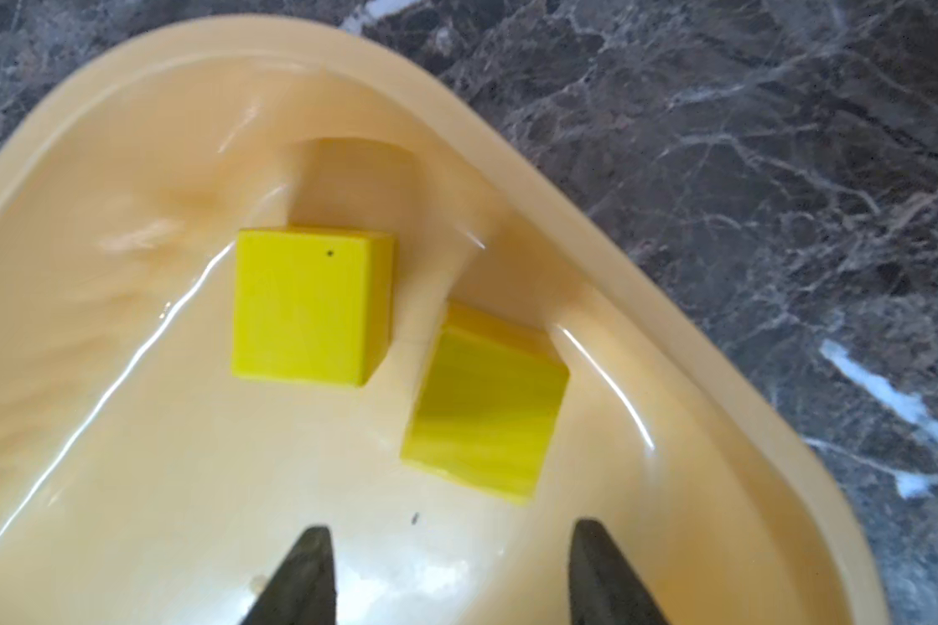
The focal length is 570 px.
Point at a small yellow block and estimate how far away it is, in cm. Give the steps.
Location: (311, 273)
Edge pixels: (309, 380), (316, 228)
Size in the image = √((316 - 309)² + (380 - 228)²) = 152 px
Real size ≈ 3.0 cm
Depth = focal length · real size / size in the image = 570 · 3.0 / 152 = 11.2 cm
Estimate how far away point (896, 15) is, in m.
0.14
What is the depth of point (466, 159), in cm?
8.2
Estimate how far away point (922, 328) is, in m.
0.14
